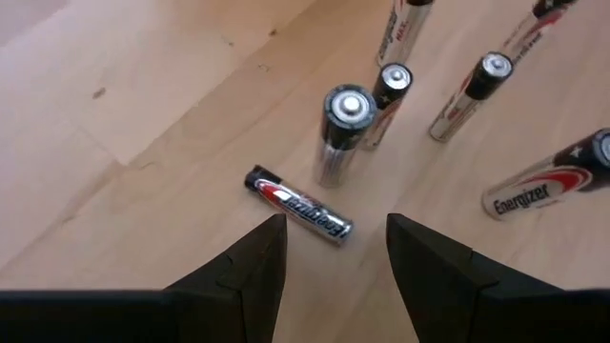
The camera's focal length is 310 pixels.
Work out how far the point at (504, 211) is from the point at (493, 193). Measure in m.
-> 0.008 m
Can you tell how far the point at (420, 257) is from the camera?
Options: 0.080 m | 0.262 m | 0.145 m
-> 0.080 m
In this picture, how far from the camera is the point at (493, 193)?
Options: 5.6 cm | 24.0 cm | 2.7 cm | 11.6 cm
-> 11.6 cm
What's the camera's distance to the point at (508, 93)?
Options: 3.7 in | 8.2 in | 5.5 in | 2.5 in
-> 5.5 in
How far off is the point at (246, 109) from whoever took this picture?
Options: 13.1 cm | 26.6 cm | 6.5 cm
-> 13.1 cm
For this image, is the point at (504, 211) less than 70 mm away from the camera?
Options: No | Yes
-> No
